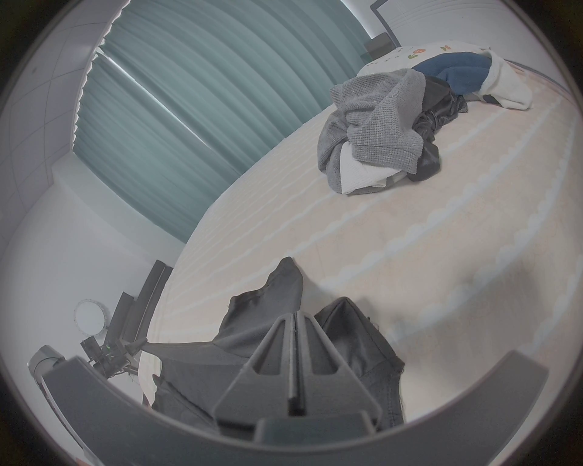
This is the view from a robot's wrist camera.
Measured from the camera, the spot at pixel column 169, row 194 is 167.2 centimeters away.
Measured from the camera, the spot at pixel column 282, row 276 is 21.7 centimeters away.
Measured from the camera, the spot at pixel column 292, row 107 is 108.6 centimeters away.
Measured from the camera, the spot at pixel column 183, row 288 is 56.4 centimeters away.
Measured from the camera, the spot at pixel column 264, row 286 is 23.1 centimeters away.
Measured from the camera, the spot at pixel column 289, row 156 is 62.8 centimeters away.
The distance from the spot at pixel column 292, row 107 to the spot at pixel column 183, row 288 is 145.2 centimeters.
